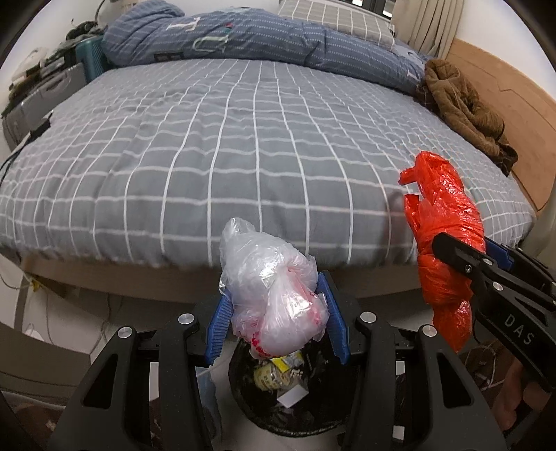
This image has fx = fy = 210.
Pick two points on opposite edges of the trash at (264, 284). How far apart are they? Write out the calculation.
True size ≈ 4.4 cm
Endpoints: (230, 294), (316, 271)
Size in the image = √((316 - 230)² + (294 - 271)²) = 89 px
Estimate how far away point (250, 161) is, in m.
0.226
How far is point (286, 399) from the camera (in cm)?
39.9
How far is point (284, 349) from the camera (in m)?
0.080
